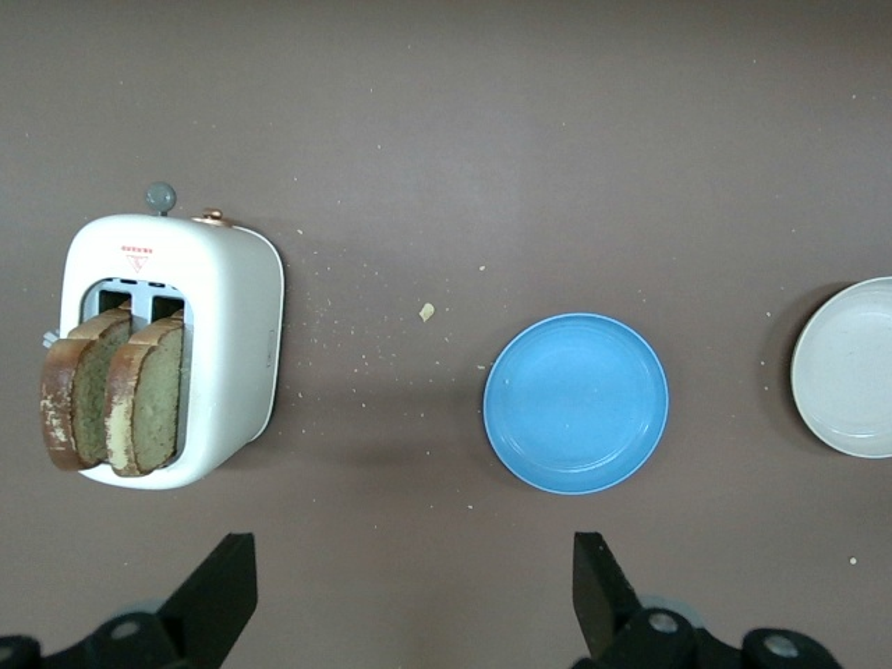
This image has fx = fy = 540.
If arms enter from the left and right edges of the photo and the nearer arm always does the grasp, should the right arm take the toaster?
No.

If the camera image were mistakenly flipped horizontally, would the toaster appear to the left or right of the gripper?
Right.

